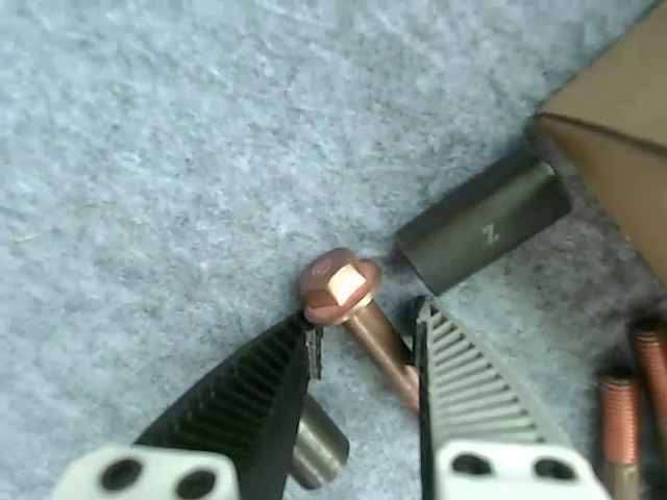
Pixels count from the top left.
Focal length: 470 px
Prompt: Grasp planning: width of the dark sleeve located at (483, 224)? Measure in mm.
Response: 18

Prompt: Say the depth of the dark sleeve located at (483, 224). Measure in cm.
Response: 9.9

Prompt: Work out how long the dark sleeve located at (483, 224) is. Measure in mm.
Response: 35

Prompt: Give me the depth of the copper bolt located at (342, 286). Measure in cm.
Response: 10.4

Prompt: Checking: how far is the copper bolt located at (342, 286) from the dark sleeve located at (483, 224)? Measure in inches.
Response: 1.3

